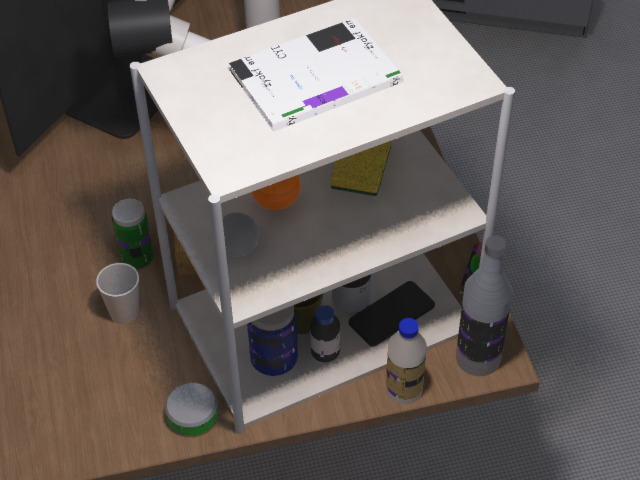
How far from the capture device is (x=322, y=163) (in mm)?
1647

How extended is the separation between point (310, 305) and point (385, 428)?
0.799m

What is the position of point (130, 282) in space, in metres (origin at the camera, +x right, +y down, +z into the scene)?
(-0.326, 0.073, 2.156)

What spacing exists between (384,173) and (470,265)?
32.5 centimetres

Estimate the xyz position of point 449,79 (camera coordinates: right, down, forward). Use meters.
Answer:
(0.179, -0.222, 1.735)

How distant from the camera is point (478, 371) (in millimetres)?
2079

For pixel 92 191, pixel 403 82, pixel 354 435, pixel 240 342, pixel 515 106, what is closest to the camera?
pixel 403 82

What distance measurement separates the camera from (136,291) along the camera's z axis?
6.934 feet

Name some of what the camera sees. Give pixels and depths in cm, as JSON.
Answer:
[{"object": "bottle", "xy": [406, 363], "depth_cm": 196.6}, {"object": "jar", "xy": [132, 233], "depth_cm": 216.2}]

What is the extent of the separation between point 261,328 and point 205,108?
426mm

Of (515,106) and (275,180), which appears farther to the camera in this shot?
(515,106)

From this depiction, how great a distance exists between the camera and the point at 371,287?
7.203ft

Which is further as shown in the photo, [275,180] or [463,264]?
[463,264]

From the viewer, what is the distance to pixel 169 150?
2.432 m

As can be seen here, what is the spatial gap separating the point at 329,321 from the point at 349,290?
0.099 meters

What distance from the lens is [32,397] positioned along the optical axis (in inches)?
81.54

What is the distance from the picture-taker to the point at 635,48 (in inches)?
145.10

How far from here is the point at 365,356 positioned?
2.102m
